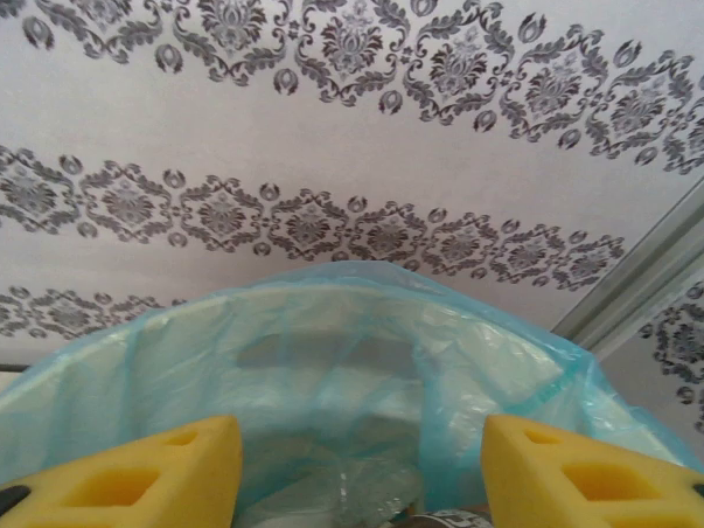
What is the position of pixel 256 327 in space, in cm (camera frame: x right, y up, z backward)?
(-3.7, -2.5, -17.8)

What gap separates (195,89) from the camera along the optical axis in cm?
24.8

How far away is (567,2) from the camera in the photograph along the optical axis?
0.23 meters

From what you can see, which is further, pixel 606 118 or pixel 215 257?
pixel 215 257

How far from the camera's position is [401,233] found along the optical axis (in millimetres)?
341

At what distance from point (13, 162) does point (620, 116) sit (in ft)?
1.21

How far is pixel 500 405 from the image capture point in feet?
0.64

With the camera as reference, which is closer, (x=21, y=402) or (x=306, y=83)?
(x=21, y=402)

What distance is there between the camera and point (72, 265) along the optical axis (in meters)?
0.34

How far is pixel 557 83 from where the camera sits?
25.9 cm

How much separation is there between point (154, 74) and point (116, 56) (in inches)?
0.74

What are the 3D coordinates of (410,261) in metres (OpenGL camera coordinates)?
(0.047, 0.002, -0.366)

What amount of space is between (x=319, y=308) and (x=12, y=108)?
210 mm

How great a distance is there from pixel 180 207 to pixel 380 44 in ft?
0.54

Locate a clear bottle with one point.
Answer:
[335, 499]

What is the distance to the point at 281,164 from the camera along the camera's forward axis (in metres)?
0.29

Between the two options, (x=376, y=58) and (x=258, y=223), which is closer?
(x=376, y=58)

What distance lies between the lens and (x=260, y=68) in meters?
0.24
